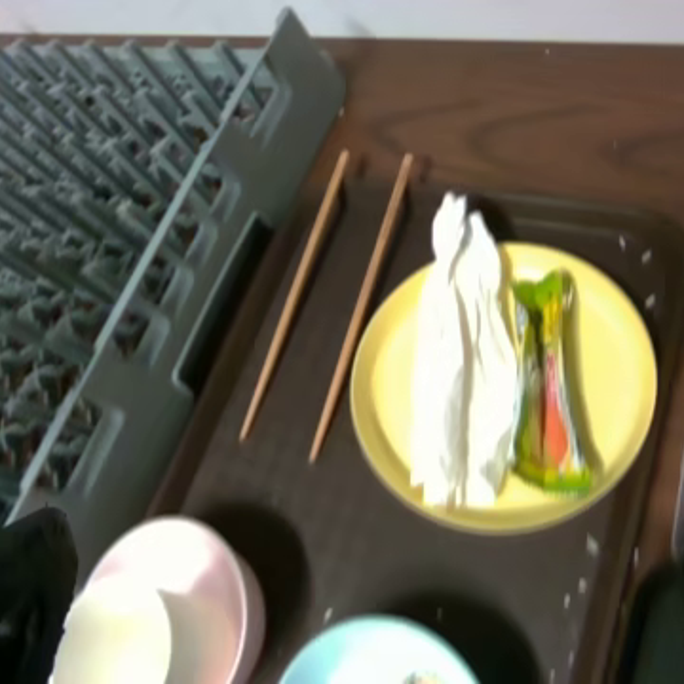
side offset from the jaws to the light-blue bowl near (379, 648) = Right by 0.4 centimetres.
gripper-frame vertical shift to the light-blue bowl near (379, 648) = Down by 21.7 centimetres.
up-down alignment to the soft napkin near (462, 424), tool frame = Down by 13.0 centimetres.
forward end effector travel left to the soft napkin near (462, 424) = 24.7 centimetres.
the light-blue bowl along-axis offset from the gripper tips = 16.0 centimetres.
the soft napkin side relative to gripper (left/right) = Right.
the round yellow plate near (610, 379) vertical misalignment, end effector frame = Down by 9.9 centimetres.
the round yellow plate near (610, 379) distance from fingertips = 30.0 centimetres.
